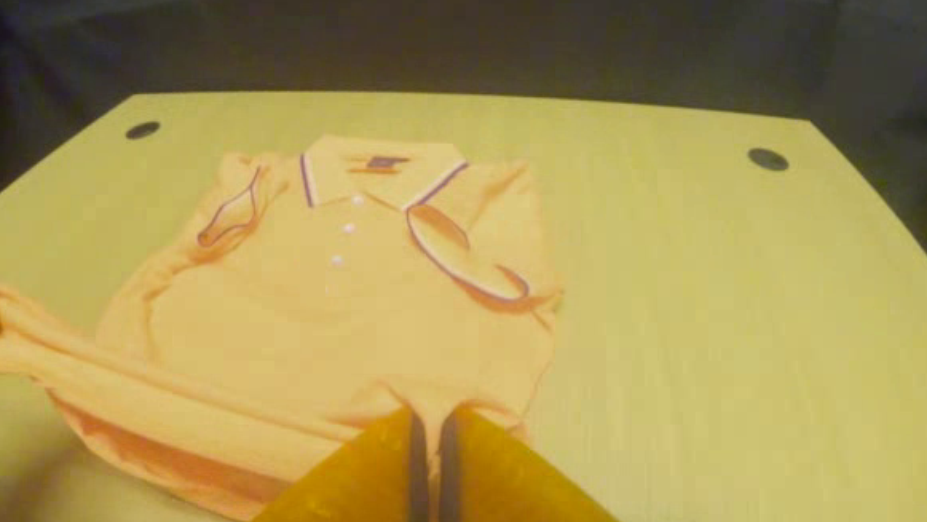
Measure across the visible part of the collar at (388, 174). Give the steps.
True size ≈ 15.1 cm
Opposite edges: (301, 168), (449, 179)
Apparent size = sqrt((449 - 301)^2 + (179 - 168)^2) = 148 px
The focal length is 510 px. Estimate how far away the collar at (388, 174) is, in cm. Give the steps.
Depth = focal length * true size / apparent size = 510 * 15.1 / 148 = 52.0 cm
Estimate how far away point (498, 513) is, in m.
0.085
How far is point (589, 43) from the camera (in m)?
0.622
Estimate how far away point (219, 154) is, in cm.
55.6
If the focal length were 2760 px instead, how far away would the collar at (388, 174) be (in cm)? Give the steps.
Depth = focal length * true size / apparent size = 2760 * 15.1 / 148 = 281.6 cm
